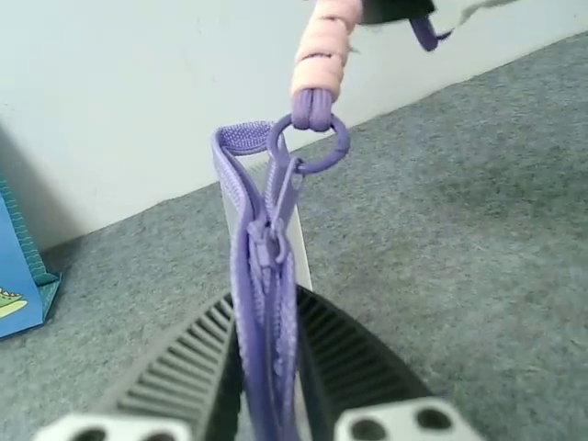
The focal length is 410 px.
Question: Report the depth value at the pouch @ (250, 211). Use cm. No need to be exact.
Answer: It's roughly 12 cm from the lens.

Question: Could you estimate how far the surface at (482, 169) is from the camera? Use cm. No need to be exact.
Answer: I'd say 44 cm.

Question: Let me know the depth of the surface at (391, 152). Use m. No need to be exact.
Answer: Approximately 0.50 m.

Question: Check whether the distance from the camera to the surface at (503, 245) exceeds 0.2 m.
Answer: Yes

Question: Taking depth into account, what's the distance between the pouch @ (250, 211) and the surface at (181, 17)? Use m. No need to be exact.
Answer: Somewhere around 0.41 m.

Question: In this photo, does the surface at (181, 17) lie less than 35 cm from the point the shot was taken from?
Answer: No

